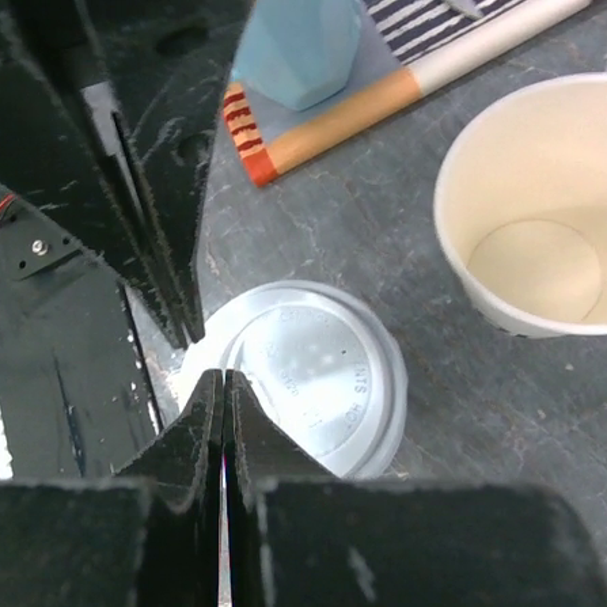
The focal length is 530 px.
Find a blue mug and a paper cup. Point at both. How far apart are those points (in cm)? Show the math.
Blue mug: at (299, 44), depth ≈ 26.3 cm
Paper cup: at (553, 190), depth ≈ 24.2 cm
Offset in the image plane ≈ 13.8 cm
Depth offset = 26.3 - 24.2 = 2.1 cm
Distance = √(offset in the image plane² + depth offset²) = √(13.8² + 2.1²) = 14.0 cm
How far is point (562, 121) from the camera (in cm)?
19.5
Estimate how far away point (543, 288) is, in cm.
26.1
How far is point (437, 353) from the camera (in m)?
0.28
